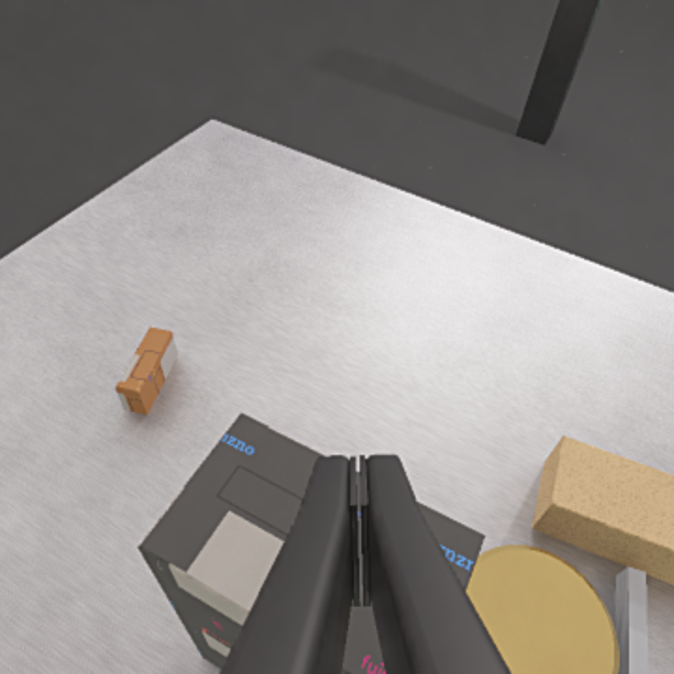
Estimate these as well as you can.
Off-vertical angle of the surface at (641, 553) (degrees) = 0
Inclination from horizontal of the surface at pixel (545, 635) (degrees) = 0
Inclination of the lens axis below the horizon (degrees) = 50
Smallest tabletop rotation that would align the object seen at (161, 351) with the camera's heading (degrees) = 8
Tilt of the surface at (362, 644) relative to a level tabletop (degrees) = 0
